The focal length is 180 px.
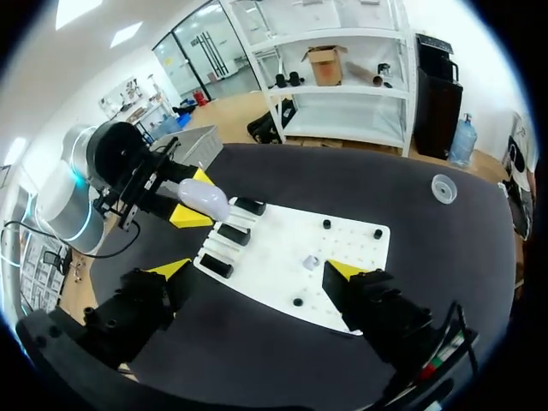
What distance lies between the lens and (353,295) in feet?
0.22

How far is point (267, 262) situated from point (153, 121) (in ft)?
14.68

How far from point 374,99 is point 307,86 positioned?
788 millimetres

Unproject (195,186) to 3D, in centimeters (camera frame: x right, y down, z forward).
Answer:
(-6.2, -1.3, 15.9)

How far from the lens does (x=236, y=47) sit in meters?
2.49

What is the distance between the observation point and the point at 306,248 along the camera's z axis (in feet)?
0.83

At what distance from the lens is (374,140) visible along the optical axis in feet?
3.86

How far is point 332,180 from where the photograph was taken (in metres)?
0.32

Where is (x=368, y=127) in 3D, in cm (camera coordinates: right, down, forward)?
(88.9, -61.5, 125.6)

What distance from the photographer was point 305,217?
0.28 metres

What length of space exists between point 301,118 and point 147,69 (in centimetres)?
427.0

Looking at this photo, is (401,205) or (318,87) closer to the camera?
(401,205)

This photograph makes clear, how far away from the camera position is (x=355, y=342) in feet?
0.49

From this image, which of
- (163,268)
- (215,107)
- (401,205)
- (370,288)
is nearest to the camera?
(370,288)

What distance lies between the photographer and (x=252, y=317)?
0.22m

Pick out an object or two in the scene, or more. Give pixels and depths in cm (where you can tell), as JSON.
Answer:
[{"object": "small white ring", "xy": [443, 187]}, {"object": "case", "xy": [204, 198], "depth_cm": 15.5}]

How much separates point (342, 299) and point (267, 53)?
309.1 cm

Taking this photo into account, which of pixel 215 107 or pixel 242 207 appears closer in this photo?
pixel 242 207
